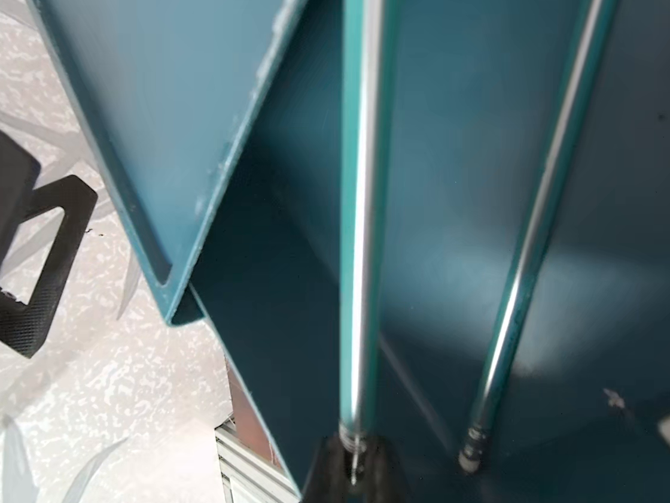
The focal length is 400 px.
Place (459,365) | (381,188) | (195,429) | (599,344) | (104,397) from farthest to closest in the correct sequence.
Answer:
(195,429)
(104,397)
(459,365)
(599,344)
(381,188)

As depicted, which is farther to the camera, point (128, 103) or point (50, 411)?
point (50, 411)

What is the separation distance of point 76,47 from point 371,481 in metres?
0.169

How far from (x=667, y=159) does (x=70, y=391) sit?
25.93 inches

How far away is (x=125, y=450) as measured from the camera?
0.610m

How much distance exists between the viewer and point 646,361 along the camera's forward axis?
10.4 centimetres

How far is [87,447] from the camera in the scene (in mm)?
576

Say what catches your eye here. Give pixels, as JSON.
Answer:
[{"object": "teal pencil", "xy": [365, 141]}]

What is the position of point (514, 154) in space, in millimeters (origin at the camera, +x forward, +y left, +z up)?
(111, -51, 26)

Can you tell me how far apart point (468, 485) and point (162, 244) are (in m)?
0.127

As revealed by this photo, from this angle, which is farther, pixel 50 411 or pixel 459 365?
pixel 50 411

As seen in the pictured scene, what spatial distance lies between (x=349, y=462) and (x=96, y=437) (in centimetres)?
61.9

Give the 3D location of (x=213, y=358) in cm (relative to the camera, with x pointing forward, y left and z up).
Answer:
(69.2, 19.9, -16.2)

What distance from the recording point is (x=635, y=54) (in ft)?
0.288

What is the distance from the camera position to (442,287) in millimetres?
140

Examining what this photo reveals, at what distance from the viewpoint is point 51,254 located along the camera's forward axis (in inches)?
7.83

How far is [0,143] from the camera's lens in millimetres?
107

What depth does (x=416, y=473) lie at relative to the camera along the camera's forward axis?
0.478 feet
